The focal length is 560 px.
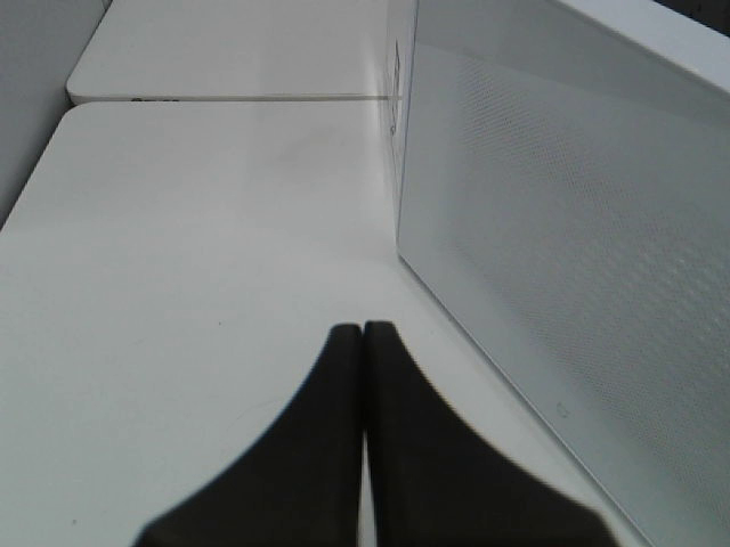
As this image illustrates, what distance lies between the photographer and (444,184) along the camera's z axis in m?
0.357

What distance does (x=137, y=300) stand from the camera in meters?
0.435

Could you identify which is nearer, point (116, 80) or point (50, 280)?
point (50, 280)

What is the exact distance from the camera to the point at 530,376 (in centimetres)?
35.6

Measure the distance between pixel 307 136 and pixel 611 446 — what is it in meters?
0.397

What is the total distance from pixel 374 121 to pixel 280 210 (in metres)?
0.161

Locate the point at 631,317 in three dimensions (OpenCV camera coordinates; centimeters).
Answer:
(12.3, 3.2, 26.0)

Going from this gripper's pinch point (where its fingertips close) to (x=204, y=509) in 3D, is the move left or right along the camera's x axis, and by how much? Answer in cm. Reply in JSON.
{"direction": "left", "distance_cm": 1.6}

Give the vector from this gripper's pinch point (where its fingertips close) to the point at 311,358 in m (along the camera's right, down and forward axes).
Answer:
(-0.036, 0.047, 0.280)

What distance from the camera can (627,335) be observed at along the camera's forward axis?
267 millimetres

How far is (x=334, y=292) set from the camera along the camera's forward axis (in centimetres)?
44.1

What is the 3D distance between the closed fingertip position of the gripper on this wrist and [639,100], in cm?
16.5

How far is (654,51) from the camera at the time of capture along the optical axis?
0.656ft

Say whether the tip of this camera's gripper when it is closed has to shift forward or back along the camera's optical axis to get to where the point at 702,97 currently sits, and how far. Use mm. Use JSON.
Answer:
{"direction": "forward", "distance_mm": 71}

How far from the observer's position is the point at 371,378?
10.1 cm

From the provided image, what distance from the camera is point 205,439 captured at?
0.360 meters

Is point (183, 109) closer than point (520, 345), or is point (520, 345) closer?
point (520, 345)

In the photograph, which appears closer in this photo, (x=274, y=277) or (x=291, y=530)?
(x=291, y=530)

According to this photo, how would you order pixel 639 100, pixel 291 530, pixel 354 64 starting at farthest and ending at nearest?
1. pixel 354 64
2. pixel 639 100
3. pixel 291 530

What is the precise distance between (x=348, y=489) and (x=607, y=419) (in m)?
0.283

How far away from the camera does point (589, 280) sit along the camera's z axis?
0.903ft

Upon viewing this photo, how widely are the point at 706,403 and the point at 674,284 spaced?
2.16 inches

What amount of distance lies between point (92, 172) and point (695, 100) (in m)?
0.503

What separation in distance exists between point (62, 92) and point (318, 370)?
2.100 ft

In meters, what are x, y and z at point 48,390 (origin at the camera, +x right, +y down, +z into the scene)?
(-0.212, 0.095, 0.383)

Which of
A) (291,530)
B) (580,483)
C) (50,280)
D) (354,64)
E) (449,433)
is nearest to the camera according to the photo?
(291,530)

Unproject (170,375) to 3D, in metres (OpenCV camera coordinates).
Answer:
(-0.133, 0.088, 0.391)
